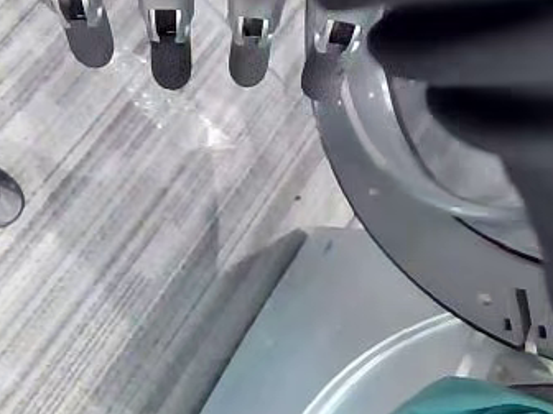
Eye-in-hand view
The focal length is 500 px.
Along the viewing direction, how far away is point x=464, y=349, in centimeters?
It's 43.1 centimeters away.

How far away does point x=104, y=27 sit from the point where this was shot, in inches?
It's 5.8 inches away.

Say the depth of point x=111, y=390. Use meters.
Roughly 0.628 meters from the viewpoint.

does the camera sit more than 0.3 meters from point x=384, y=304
yep

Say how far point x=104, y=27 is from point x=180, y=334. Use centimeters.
Best guess: 56.8 centimeters.

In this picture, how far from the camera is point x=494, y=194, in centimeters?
Close to 35.4 centimeters.

